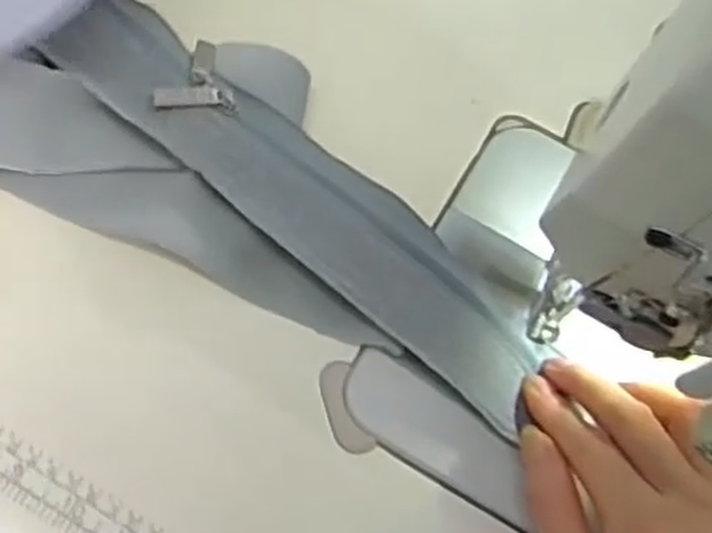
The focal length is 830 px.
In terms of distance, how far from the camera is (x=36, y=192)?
363 millimetres

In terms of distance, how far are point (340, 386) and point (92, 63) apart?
18.3 centimetres

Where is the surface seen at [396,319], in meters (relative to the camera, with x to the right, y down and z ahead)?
(0.015, 0.023, 0.353)

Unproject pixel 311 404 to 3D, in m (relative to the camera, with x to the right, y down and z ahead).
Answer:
(-0.020, 0.061, 0.358)

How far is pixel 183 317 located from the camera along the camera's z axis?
358 mm

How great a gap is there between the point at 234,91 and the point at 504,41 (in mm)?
150

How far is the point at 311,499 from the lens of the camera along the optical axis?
344 mm

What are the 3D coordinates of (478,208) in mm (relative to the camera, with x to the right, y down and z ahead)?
(58, -28, 433)

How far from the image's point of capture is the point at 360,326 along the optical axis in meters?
0.356

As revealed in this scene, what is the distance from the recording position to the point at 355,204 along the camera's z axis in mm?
369

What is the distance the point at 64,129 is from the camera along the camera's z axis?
0.359 m

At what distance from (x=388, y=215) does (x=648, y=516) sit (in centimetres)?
15.5

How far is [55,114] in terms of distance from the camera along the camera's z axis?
1.170ft

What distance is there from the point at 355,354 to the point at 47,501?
147mm

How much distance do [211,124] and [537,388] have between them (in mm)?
181

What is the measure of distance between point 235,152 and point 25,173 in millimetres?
97

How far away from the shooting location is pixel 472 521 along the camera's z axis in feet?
1.140

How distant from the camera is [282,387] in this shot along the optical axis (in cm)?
35.9
